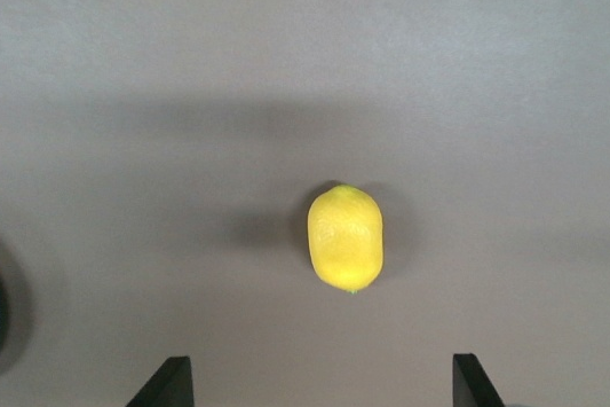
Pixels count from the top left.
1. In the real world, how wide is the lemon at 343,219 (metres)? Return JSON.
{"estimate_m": 0.054}
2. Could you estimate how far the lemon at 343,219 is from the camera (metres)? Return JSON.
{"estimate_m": 0.321}
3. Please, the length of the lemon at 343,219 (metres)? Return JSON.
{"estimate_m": 0.080}
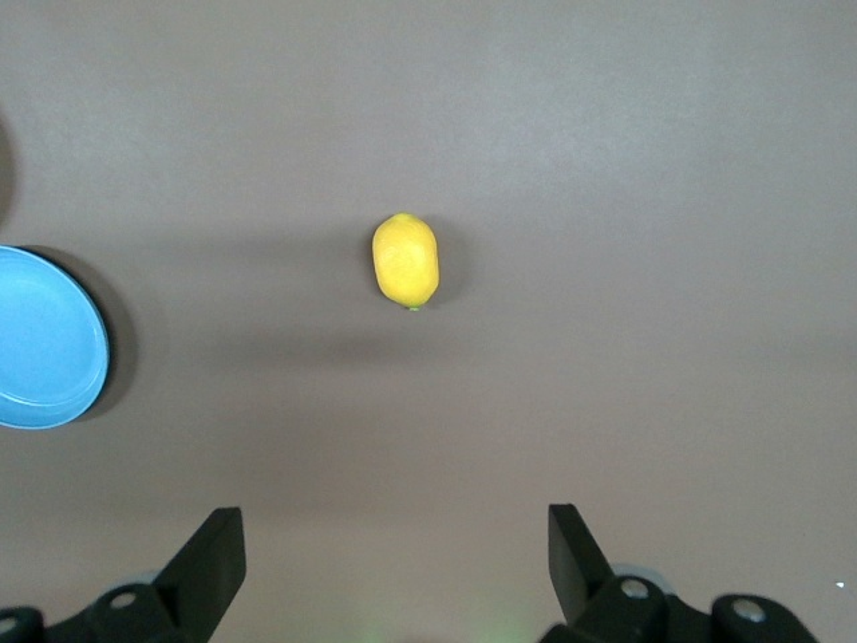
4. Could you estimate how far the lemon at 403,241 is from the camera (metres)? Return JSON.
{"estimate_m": 0.452}
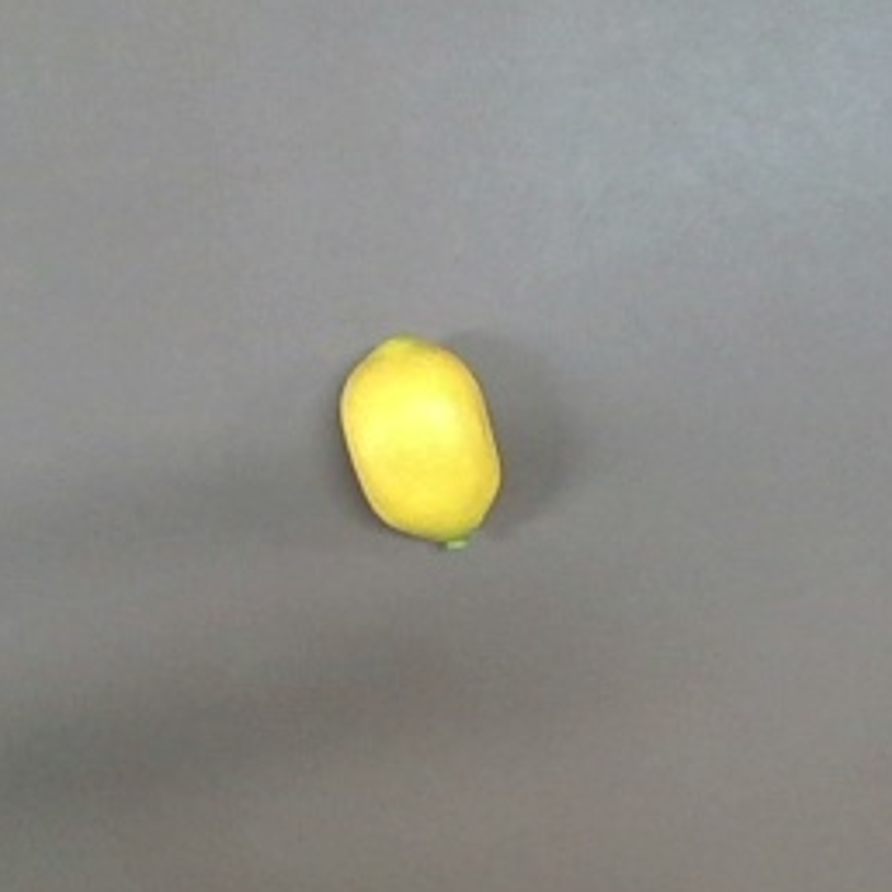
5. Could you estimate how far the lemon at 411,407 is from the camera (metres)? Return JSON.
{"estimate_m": 0.534}
